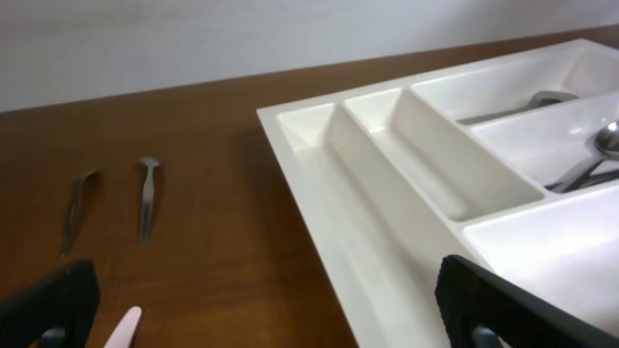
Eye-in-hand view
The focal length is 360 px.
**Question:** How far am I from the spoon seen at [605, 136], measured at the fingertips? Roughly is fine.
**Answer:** 0.42 m

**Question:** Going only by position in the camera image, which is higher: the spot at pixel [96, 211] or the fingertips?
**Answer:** The spot at pixel [96, 211]

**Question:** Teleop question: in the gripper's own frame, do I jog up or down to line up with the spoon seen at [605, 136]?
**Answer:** Down

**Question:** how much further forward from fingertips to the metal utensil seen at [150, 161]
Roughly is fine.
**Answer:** 0.31 m

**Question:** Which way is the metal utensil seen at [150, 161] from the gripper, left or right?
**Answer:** Left

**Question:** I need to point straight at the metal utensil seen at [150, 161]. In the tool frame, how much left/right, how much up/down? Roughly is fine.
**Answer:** Left: 0.14 m and down: 0.13 m

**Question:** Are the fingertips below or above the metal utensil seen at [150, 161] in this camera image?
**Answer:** Below

